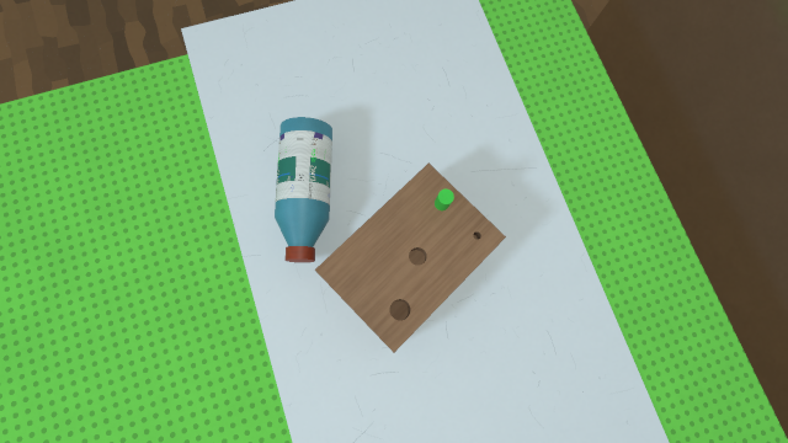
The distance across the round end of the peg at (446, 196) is 0.015 m.
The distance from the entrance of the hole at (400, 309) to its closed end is 0.024 m.
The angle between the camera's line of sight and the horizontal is 77°.
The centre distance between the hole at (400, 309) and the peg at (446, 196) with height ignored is 0.111 m.
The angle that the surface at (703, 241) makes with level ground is 90°.
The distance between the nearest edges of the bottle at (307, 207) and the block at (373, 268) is 0.013 m.
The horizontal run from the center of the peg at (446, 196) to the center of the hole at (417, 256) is 0.058 m.
